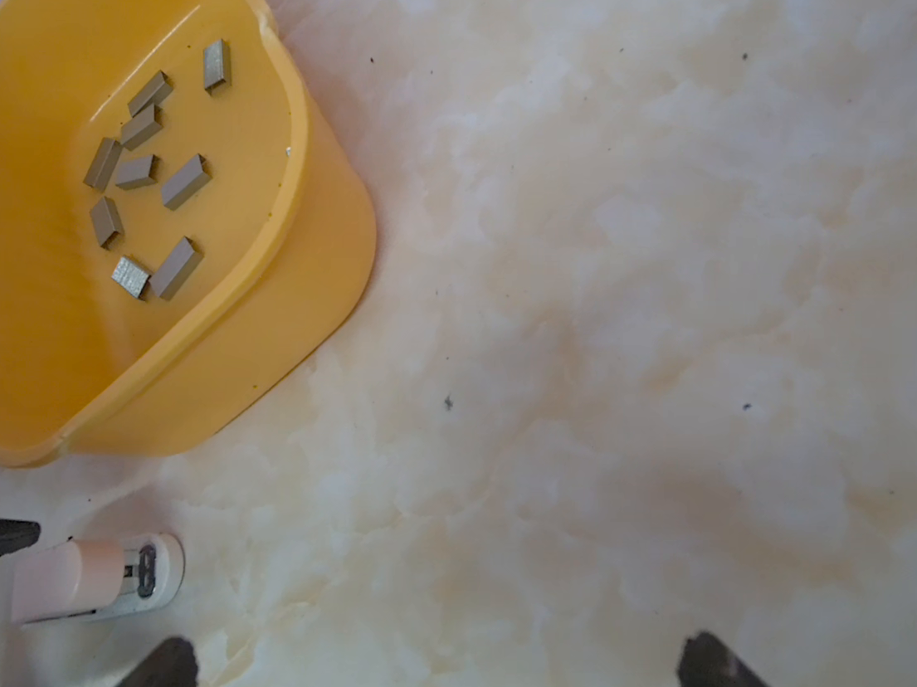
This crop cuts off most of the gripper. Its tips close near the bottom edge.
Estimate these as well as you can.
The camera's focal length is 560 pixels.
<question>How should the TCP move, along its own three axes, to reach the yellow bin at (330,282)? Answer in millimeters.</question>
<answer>33 mm to the left, 20 mm up and 119 mm forward</answer>
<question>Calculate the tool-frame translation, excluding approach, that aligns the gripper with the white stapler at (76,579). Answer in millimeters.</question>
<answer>119 mm to the left and 63 mm down</answer>
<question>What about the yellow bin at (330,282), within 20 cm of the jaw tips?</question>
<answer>yep</answer>
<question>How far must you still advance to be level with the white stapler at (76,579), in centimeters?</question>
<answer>approximately 7.5 cm</answer>
